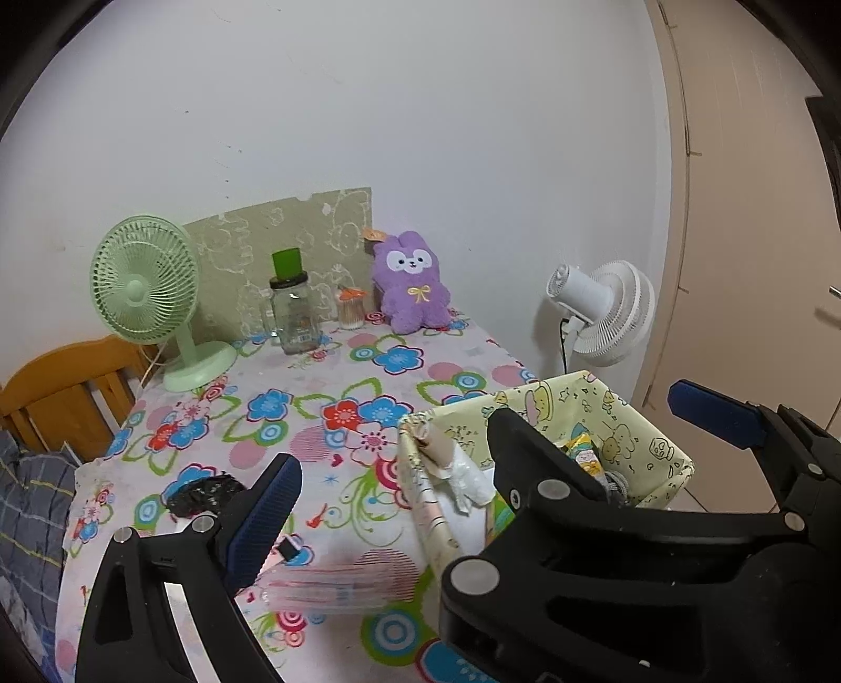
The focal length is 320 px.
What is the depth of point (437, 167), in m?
0.61
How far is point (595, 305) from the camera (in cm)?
68.6
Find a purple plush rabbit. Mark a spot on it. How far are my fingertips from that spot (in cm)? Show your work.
Where the fingertips would meet: pixel (423, 451), depth ≈ 13.1 cm
Purple plush rabbit: pixel (416, 300), depth ≈ 58.9 cm
Ahead = object depth - fingertip depth = 58.9 - 13.1 = 45.8 cm
Right of the fingertips ≈ -1.5 cm
Down from the fingertips ≈ -15.8 cm
Distance = √(ahead² + right² + down²) = √(45.8² + (-1.5)² + (-15.8)²) = 48.5 cm
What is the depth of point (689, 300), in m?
0.84
